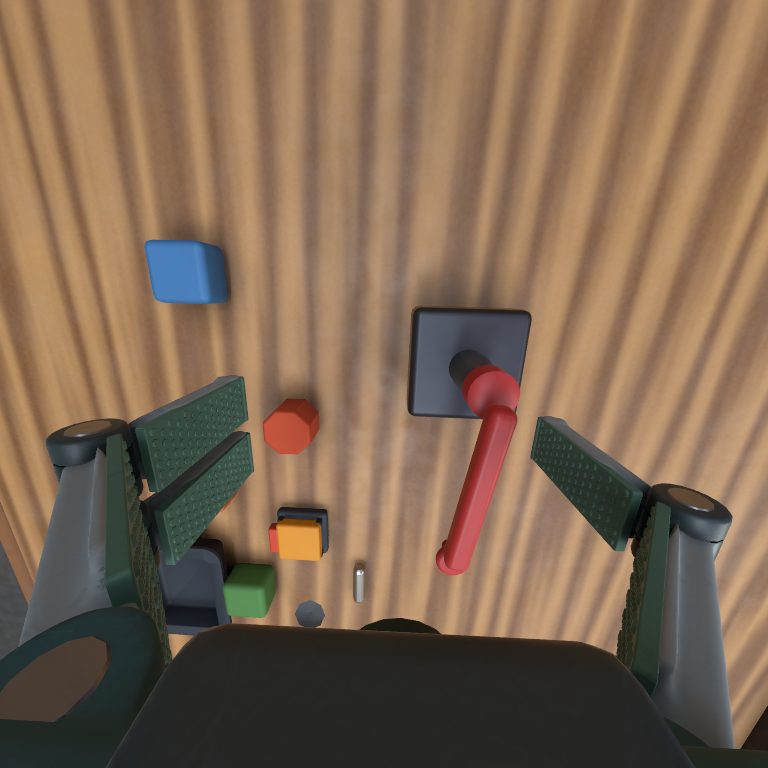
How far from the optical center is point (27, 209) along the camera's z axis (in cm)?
32.5

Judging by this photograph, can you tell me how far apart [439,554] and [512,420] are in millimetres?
122

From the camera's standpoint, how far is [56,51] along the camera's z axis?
11.14 inches

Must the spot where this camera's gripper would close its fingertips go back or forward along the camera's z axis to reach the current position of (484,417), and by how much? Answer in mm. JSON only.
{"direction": "forward", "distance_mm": 20}

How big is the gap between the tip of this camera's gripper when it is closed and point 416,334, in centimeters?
13.2

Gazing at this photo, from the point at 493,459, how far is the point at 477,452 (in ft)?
0.034

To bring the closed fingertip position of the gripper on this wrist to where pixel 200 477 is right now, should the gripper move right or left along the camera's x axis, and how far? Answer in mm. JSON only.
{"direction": "left", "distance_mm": 85}

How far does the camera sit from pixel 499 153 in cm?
29.1

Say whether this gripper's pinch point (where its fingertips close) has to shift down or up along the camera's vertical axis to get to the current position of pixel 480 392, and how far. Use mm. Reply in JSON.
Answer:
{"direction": "up", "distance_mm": 22}

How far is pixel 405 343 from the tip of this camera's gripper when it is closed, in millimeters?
192

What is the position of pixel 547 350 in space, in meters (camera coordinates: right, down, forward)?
(0.188, -0.038, 0.344)

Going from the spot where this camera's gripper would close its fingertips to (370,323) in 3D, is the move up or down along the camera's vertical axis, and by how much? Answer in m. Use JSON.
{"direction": "up", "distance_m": 0.097}

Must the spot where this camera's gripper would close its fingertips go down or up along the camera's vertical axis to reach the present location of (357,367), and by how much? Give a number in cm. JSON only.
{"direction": "up", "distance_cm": 4.7}

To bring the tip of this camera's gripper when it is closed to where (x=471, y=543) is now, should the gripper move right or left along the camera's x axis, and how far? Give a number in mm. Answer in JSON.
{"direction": "right", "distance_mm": 57}

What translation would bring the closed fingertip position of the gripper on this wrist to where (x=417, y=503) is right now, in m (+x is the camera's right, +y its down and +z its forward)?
(0.042, 0.137, 0.239)

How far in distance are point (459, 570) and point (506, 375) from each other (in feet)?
0.474

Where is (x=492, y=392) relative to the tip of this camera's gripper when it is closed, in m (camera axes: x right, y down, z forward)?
(0.070, -0.022, 0.030)

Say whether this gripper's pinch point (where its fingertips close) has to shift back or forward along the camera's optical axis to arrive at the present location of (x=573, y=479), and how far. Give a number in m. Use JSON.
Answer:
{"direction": "back", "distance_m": 0.039}

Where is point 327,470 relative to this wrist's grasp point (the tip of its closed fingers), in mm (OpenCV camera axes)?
(-80, 89, 230)

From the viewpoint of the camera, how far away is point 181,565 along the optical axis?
460 mm
